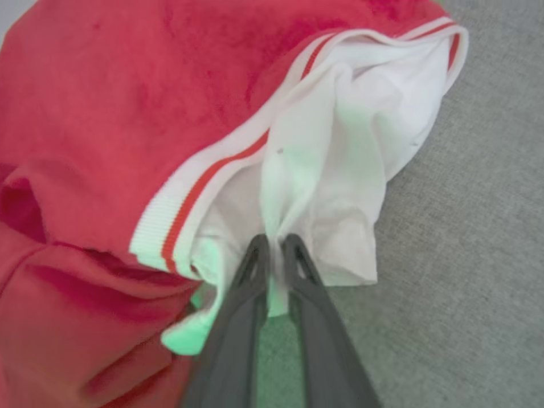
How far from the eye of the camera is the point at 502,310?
0.10m

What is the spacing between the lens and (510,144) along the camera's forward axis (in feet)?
0.38

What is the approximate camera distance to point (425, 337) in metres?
0.11

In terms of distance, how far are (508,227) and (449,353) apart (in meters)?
0.06

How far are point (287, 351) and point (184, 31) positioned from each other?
0.15 meters

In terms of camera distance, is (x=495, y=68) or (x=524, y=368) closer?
(x=524, y=368)

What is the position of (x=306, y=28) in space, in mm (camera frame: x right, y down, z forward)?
(16, -78, 121)

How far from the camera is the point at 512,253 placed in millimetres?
108

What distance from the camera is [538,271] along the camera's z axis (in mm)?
105

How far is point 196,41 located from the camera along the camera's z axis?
0.13 m

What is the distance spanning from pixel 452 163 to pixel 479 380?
87mm

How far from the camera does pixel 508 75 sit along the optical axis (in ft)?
0.41

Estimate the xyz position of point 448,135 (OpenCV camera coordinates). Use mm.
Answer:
(79, -31, 122)

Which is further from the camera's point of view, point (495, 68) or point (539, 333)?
point (495, 68)

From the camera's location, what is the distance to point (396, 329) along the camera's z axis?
111mm

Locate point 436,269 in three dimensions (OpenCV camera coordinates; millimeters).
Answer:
(67, 27, 112)

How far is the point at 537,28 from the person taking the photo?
127 millimetres

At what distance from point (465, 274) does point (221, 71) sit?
13.6cm

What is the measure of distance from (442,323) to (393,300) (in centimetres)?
2.0

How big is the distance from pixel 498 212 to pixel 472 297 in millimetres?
37
